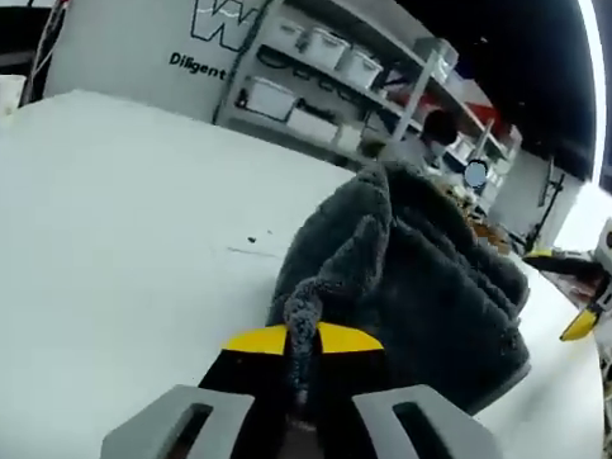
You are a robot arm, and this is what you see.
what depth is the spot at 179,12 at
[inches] 59.0in, roughly.
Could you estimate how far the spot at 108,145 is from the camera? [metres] It's 0.321m away.
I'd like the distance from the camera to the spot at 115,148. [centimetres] 32.3cm or so.
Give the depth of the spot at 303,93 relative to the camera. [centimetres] Around 236.4cm.
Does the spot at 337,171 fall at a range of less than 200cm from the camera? yes
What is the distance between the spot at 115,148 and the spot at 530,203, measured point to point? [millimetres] I'd say 5639mm.
